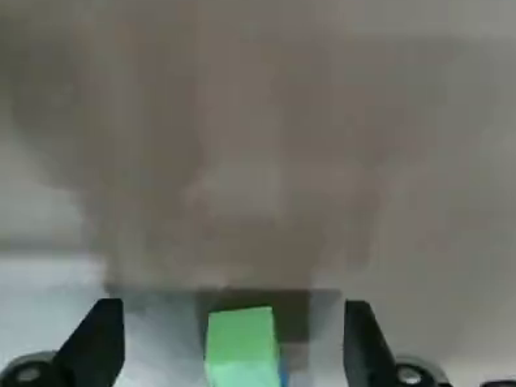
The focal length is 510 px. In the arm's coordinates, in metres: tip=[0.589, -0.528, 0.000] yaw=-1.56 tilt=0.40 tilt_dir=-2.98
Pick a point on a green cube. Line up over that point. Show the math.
Green cube: pixel (241, 347)
Where the gripper would land: (236, 318)
Offset right in the image ~ 0.002 m
Offset up in the image ~ 0.014 m (measured parallel to the ground, though from here the point appears below the landing spot)
Image right, in the arm's axes = (cos(yaw), sin(yaw)) = (cos(-1.56), sin(-1.56)) = (0.011, -1.000)
Image up, in the arm's axes = (-sin(yaw), cos(yaw)) = (1.000, 0.011)
Move = offset right * image right + offset up * image up = 0.002 * (0.011, -1.000) + 0.014 * (1.000, 0.011) = (0.014, -0.002) m
Target = tip + move = (0.589, -0.528) + (0.014, -0.002) = (0.603, -0.530) m
Length of the move = sqrt(0.014**2 + (-0.002)**2) = 0.014 m
Lined up already (within 0.02 m)? 0.014 < 0.02, so yes
